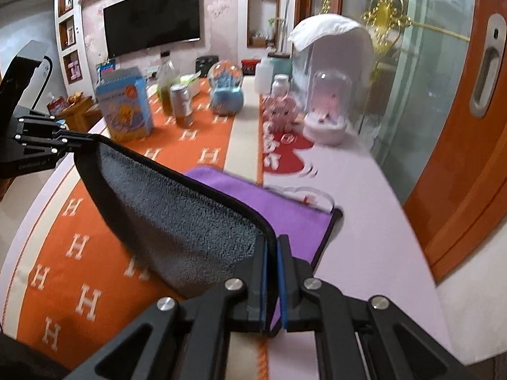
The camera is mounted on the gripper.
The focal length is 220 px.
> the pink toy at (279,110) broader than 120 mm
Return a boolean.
False
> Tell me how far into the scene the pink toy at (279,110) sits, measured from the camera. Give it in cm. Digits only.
50.7
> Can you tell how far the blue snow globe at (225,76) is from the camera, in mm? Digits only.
547
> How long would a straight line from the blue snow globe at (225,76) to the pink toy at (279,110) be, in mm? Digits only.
193
